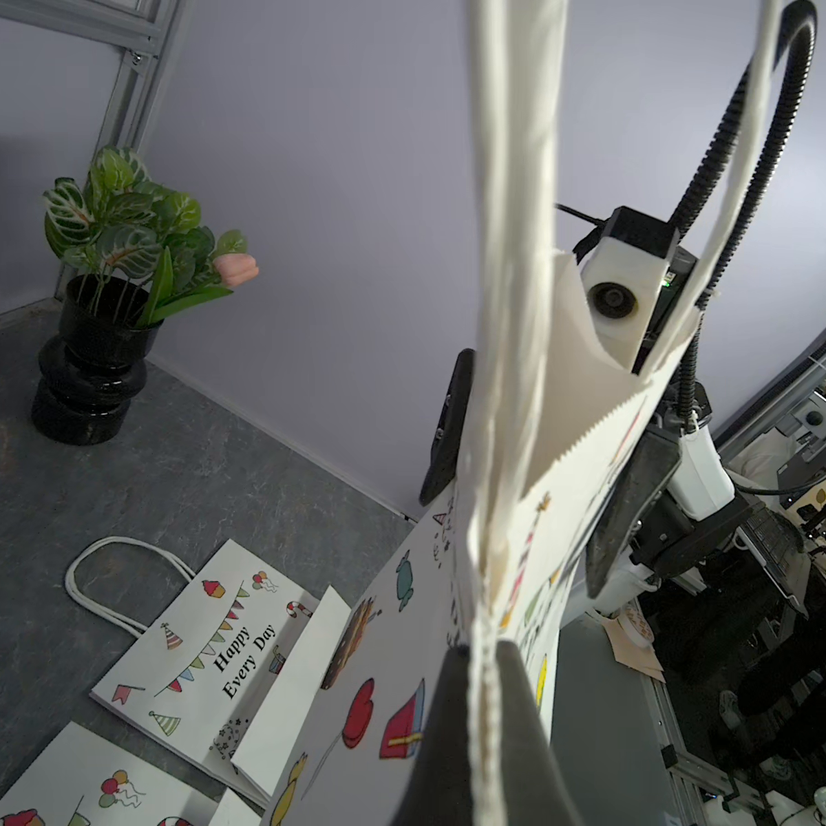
The black vase: how long? Report lengths in metres. 0.195 m.
How far does the camera sit from the paper located at x=195, y=675? Report lengths in metres. 0.478 m.
What's the depth to the plant located at x=126, y=230? Report lengths in metres. 0.487 m.
Range to the black vase? Report lengths in metres. 0.529 m.
